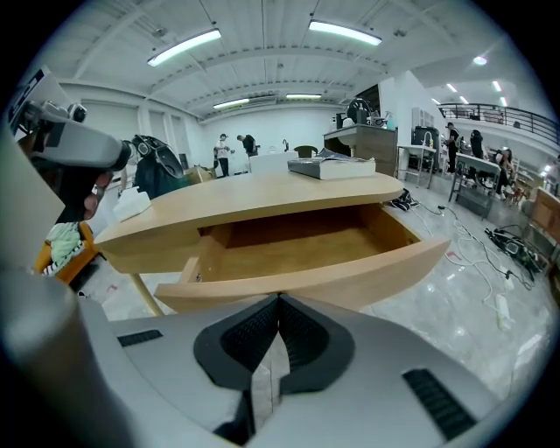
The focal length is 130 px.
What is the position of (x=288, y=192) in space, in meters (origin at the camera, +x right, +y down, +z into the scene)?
(0.014, -0.061, 0.215)

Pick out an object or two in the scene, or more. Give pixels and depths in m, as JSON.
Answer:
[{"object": "drawer", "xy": [306, 248], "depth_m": 0.241}]

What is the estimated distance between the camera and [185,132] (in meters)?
3.100

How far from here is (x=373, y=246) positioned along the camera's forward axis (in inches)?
8.72

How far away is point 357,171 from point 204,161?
5556 mm

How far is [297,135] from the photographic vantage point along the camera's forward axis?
14.752ft

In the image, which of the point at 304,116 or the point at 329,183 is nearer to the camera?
the point at 329,183

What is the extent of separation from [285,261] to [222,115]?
19.508 ft

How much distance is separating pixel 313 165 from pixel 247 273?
274 millimetres

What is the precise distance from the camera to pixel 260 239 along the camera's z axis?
0.279 meters

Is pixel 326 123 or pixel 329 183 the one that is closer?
pixel 329 183

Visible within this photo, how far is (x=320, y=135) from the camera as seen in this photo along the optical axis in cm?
451.4

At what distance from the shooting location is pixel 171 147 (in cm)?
267.4

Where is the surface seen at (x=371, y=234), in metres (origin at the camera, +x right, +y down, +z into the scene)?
(0.194, 0.014, 0.247)

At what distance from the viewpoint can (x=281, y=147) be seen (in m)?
4.714

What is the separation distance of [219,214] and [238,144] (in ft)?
18.527

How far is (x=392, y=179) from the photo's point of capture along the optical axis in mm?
263

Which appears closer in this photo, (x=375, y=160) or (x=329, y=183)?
(x=329, y=183)
